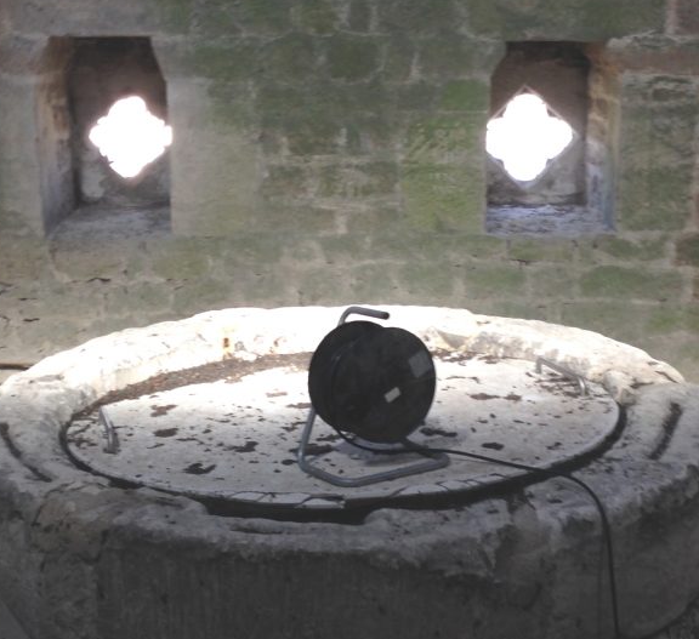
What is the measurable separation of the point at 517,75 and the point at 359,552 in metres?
3.54

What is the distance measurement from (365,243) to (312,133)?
1.70ft

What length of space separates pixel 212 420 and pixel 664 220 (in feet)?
8.40

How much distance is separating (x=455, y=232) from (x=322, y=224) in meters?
0.58

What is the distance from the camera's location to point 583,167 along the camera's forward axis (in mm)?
5773

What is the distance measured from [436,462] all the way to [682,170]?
2650mm

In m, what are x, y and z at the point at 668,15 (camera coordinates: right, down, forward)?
(1.32, -1.27, 5.07)

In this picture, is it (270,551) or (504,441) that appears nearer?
(270,551)

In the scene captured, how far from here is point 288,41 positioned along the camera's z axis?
5267 millimetres

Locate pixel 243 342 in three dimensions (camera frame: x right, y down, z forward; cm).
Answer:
(-35, 8, 418)

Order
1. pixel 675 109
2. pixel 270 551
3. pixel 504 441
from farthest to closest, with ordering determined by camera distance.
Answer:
pixel 675 109
pixel 504 441
pixel 270 551

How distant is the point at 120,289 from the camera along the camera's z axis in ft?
18.2

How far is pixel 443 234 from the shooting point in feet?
17.6

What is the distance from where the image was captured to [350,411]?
304cm

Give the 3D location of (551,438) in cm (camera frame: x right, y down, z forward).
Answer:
(54, 32, 326)

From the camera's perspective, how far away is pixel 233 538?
2632 millimetres

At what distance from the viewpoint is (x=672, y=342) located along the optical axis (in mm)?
5326

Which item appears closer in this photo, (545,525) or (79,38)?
(545,525)

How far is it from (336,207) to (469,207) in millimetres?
572

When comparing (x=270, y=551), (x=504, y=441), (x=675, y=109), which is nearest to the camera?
(x=270, y=551)

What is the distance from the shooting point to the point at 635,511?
111 inches

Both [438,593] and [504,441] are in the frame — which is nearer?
[438,593]

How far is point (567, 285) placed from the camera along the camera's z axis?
5341 mm
